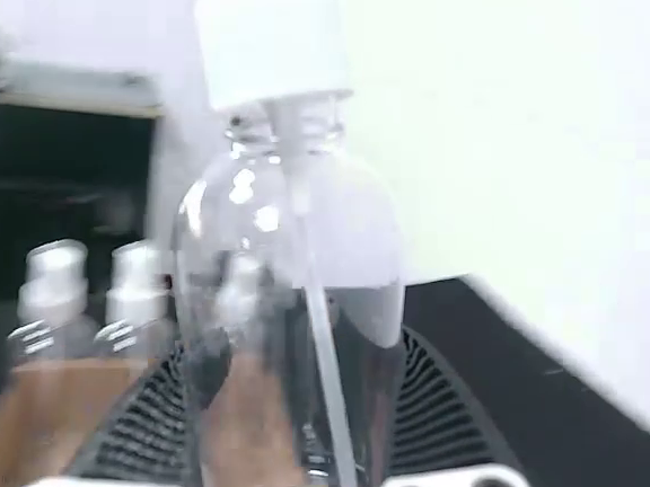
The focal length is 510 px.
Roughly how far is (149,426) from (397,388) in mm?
47

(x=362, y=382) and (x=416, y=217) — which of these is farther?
(x=416, y=217)

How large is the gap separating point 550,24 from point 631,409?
0.381 metres

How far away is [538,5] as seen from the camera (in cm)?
52.1

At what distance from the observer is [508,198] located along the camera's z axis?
586 millimetres

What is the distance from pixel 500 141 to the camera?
22.95 inches

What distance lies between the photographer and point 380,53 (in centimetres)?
72.3

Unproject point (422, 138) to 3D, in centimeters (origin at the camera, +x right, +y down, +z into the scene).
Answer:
(13.0, -14.0, 68.2)

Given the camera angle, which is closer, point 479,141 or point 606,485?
point 606,485

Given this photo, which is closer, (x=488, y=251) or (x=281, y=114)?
(x=281, y=114)

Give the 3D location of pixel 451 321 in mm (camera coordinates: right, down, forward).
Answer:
(134, 83, 543)

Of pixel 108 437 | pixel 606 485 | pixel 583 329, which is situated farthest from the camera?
pixel 583 329

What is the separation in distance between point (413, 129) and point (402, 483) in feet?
2.145

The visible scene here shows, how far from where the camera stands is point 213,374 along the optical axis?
0.101 meters

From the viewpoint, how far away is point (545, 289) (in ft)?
1.848

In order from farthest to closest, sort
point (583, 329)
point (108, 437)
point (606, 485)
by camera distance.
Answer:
point (583, 329) → point (606, 485) → point (108, 437)

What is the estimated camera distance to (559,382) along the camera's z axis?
48.0cm

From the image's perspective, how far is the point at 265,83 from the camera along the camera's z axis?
0.087m

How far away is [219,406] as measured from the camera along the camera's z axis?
0.100 meters

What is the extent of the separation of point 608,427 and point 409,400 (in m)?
0.425

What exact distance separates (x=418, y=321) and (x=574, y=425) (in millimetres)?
166

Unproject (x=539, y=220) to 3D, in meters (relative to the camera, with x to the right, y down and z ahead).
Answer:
(0.232, -0.025, 0.557)

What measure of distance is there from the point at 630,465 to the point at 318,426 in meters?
0.407
